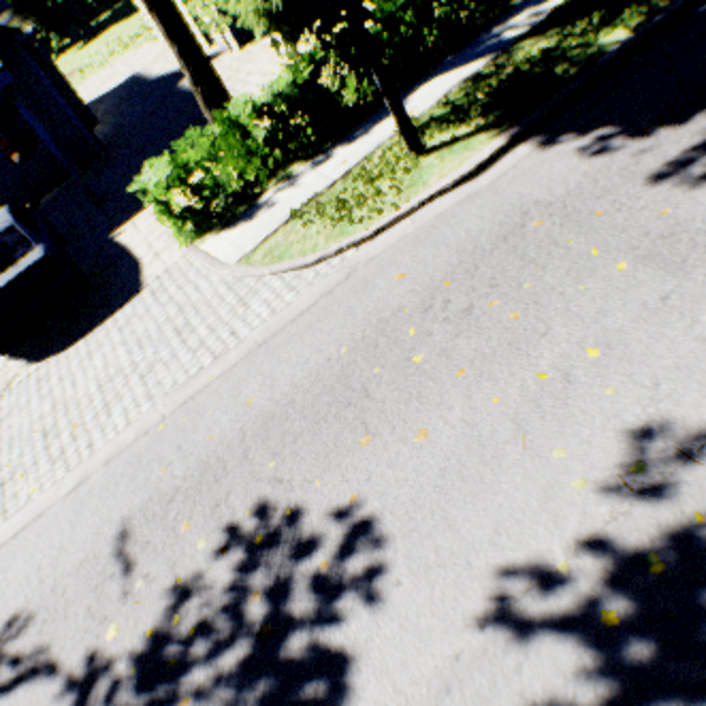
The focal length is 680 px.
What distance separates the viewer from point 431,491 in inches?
200

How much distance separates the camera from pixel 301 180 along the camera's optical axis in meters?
10.3

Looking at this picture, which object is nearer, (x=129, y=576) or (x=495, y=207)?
(x=129, y=576)

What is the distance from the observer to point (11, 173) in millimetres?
17763

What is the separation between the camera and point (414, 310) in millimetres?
6774

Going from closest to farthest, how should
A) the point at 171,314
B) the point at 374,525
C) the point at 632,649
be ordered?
the point at 632,649
the point at 374,525
the point at 171,314

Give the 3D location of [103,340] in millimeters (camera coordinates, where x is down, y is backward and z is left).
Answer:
(-182, -9746, 3658)

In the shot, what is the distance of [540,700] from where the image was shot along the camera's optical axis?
3749 millimetres

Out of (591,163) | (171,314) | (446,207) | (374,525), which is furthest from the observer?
(171,314)

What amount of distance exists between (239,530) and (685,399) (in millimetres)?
3538

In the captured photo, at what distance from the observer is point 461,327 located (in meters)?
6.27

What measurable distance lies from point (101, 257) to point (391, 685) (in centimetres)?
1044

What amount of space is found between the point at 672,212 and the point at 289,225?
4914mm

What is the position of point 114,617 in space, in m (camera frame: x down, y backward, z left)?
(2.25, -5.65, 2.04)

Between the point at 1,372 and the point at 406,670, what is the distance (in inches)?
362

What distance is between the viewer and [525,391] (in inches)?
211

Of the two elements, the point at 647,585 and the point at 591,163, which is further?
the point at 591,163

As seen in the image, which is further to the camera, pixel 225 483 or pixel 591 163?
pixel 591 163

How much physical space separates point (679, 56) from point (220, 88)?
696 centimetres

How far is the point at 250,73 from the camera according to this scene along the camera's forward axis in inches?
665

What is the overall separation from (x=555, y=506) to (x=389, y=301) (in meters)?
3.11

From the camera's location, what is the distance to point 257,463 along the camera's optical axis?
20.4 feet

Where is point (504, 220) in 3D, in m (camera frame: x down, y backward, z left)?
(-1.36, -7.16, -1.54)
